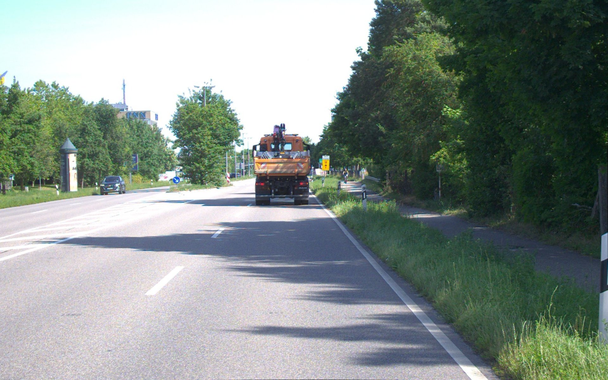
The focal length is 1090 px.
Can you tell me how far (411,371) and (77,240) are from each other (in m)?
16.3

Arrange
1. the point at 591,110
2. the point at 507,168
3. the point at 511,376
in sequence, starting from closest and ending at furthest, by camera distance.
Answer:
the point at 511,376 → the point at 591,110 → the point at 507,168

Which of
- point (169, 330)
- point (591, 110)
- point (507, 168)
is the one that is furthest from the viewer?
point (507, 168)

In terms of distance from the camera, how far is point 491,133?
30.7 metres

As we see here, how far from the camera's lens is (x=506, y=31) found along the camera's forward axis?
21206 mm

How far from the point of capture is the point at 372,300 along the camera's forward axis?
1277cm

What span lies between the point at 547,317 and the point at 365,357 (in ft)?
4.97

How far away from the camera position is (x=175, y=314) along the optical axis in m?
11.4

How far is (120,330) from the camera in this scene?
10.2 meters

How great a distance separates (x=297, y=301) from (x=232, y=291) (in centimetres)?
142

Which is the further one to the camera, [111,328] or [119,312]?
[119,312]

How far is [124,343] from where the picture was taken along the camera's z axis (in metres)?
9.51

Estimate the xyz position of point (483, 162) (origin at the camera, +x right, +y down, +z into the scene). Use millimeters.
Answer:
(5386, -697, 32155)

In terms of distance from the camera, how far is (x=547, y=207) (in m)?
24.3

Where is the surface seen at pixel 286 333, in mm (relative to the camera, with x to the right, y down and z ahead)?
(-147, 1360, 10090)

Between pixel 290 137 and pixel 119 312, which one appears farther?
pixel 290 137

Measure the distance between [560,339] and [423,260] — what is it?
798 centimetres

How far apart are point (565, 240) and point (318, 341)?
44.6 ft

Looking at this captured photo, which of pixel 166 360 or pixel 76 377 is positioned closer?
pixel 76 377

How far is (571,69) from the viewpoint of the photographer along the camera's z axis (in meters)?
19.8

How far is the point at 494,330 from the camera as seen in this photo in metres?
9.13

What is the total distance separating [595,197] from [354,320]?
1258 cm

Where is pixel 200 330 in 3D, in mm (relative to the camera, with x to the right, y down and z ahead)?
(-969, 1372, 10382)
